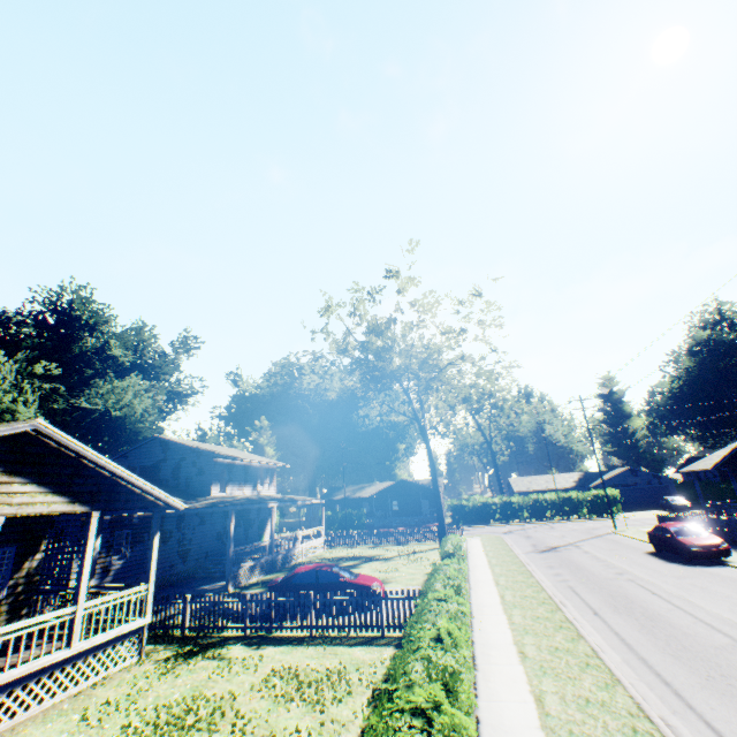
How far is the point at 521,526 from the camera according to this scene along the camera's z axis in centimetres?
4062

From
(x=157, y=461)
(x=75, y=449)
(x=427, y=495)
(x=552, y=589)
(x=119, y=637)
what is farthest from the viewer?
(x=427, y=495)

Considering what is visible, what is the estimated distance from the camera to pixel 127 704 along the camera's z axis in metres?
8.94

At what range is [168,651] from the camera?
1215 centimetres

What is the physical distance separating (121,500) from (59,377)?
117ft

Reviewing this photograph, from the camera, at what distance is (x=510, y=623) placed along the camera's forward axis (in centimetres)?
1197

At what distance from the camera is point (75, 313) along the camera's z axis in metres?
40.3

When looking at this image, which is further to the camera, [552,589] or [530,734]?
[552,589]

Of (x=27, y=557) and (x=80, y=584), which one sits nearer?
(x=80, y=584)

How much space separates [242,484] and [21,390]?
80.3 ft

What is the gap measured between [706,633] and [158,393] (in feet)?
151

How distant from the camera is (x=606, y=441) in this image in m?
71.9

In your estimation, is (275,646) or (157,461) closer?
(275,646)

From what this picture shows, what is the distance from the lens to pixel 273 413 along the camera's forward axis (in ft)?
261

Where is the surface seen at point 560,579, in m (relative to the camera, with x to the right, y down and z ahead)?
(9.02, 9.94, 17.33)

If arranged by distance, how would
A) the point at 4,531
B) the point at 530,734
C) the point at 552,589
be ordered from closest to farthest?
the point at 530,734, the point at 4,531, the point at 552,589

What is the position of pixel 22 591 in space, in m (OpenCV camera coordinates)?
(-12.27, 7.90, 13.07)

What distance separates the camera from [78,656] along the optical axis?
9.99 metres

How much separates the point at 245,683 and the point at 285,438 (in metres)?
70.6

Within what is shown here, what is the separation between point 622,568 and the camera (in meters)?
18.6

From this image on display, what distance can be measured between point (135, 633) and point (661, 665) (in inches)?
583

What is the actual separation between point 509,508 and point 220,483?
35.8 metres

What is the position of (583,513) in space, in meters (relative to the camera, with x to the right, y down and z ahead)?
(26.37, 17.75, 45.25)
